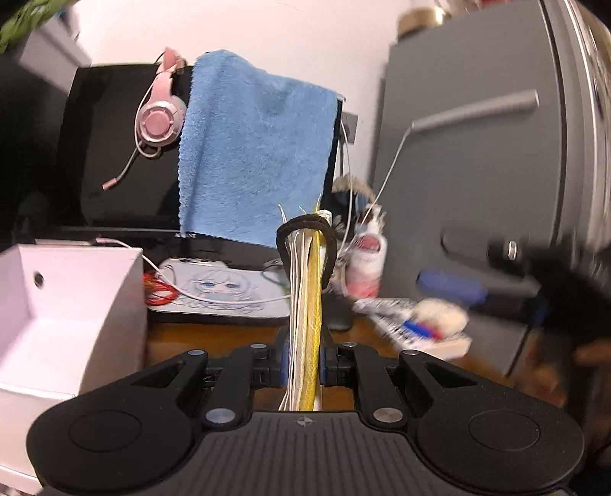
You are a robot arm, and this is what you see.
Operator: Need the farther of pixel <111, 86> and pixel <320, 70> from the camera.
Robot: pixel <320, 70>
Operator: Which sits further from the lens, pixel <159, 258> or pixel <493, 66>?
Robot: pixel <159, 258>
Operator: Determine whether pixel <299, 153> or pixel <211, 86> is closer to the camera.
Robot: pixel <211, 86>
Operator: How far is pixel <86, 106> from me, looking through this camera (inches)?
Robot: about 14.2 inches
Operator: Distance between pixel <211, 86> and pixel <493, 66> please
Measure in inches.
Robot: about 20.1 inches
